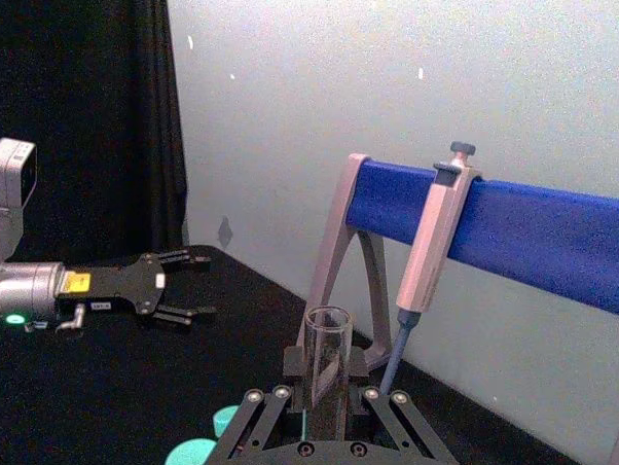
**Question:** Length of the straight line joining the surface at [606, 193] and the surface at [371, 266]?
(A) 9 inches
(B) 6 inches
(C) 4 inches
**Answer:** (A) 9 inches

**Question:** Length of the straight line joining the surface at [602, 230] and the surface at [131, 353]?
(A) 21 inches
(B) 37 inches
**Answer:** (A) 21 inches

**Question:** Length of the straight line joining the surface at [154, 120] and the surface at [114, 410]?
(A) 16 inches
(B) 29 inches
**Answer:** (B) 29 inches

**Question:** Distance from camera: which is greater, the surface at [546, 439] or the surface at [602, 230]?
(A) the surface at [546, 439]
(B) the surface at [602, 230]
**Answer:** (A) the surface at [546, 439]

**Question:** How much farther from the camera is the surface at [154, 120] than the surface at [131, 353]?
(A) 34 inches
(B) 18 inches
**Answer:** (B) 18 inches

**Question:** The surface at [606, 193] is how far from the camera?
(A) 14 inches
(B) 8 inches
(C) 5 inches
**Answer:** (A) 14 inches

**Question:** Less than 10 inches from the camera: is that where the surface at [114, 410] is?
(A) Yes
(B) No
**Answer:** (B) No

